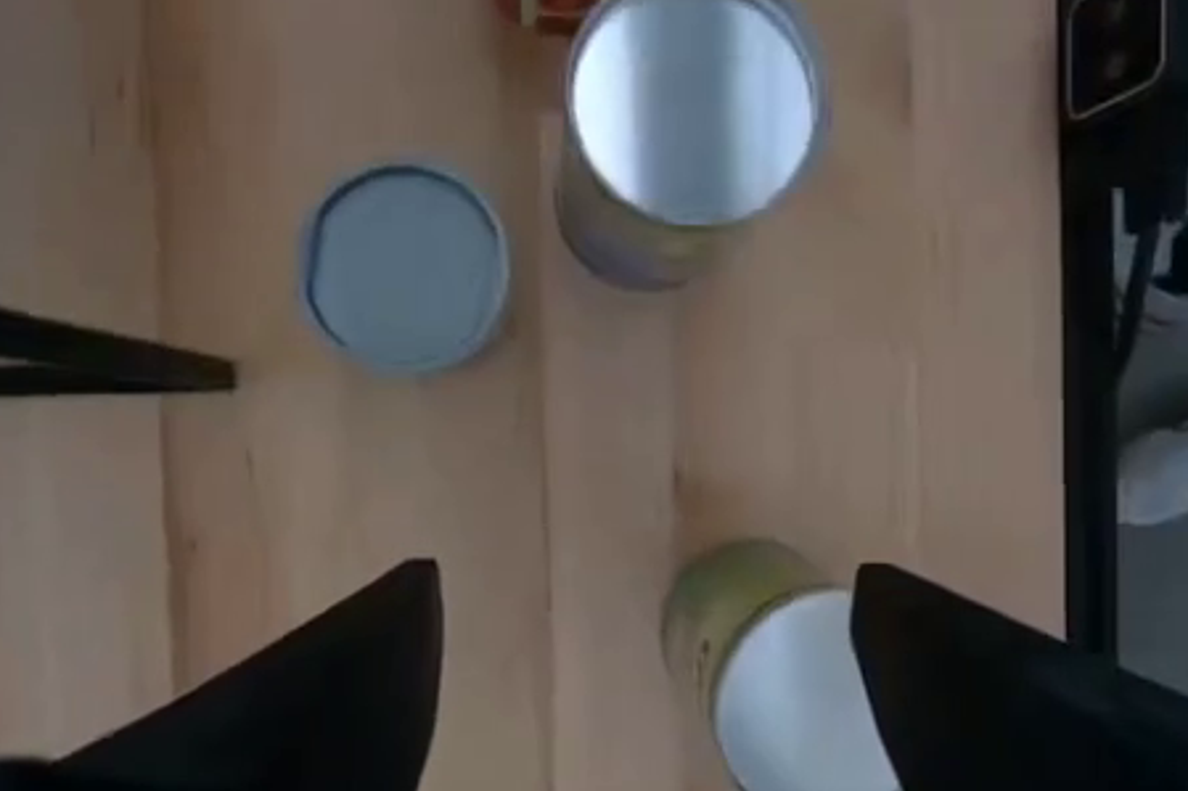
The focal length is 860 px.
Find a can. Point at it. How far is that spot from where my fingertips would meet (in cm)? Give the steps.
Where the fingertips would meet: at (665, 610), depth ≈ 11.0 cm
Can: at (694, 70), depth ≈ 21.9 cm
Ahead = object depth − fingertip depth = 21.9 − 11.0 = 10.9 cm
Right of the fingertips ≈ 1.8 cm
Down from the fingertips ≈ -11.9 cm
Distance = √(ahead² + right² + down²) = √(10.9² + 1.8² + (-11.9)²) = 16.2 cm
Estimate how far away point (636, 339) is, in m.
0.314
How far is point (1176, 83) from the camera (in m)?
0.268
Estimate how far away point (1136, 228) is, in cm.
29.9
